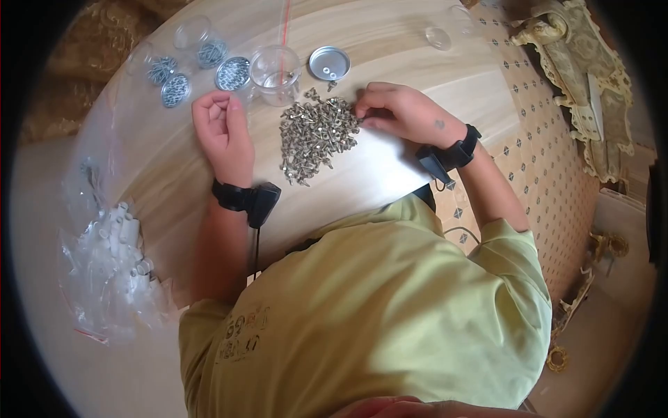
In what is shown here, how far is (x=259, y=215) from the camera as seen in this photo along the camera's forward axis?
31.1 cm

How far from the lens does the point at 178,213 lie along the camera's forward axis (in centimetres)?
32.0

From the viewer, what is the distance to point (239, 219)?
0.300 m

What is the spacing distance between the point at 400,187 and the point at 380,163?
0.184 ft

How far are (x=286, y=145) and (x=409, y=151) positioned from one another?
0.204m

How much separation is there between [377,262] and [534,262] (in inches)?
9.65

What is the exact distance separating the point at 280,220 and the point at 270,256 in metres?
0.075

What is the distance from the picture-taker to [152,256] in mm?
328

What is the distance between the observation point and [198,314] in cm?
26.2

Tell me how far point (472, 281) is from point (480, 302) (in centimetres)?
2.3

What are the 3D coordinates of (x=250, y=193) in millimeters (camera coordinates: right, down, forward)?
(-124, -30, 293)

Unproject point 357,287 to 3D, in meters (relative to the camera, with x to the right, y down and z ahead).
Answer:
(0.021, 0.070, 0.196)

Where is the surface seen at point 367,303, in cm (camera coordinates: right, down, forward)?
(2.8, 7.9, 17.9)

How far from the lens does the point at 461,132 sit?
0.243m

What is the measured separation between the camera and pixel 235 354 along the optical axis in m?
0.171

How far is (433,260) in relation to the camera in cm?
19.6

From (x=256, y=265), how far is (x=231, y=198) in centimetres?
12.6

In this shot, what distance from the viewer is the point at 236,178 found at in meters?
0.266
